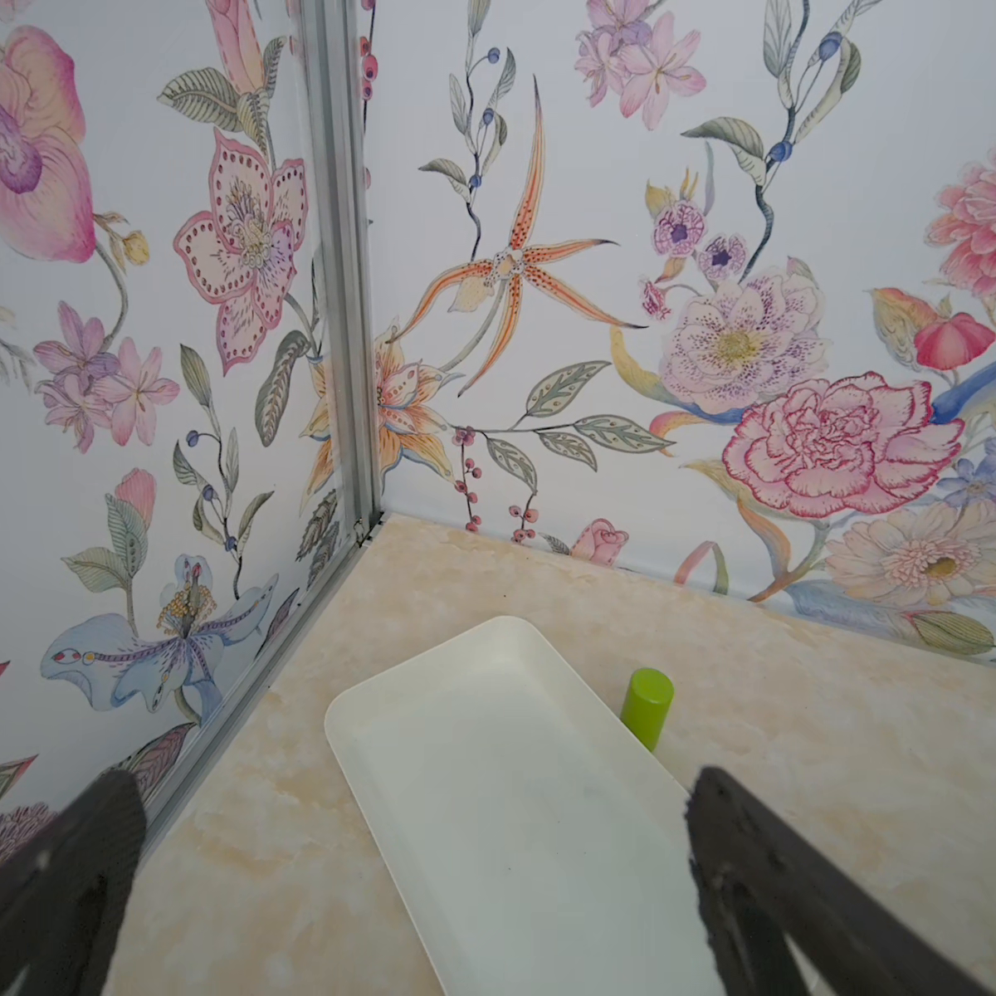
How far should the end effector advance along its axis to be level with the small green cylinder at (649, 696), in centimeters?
approx. 22.7 centimeters
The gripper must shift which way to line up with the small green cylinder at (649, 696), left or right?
right
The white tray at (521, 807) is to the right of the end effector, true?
yes
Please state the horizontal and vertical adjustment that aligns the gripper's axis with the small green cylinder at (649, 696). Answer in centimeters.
right by 16.4 centimeters / down by 21.5 centimeters
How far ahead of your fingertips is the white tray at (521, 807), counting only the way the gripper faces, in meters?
approx. 0.192 meters
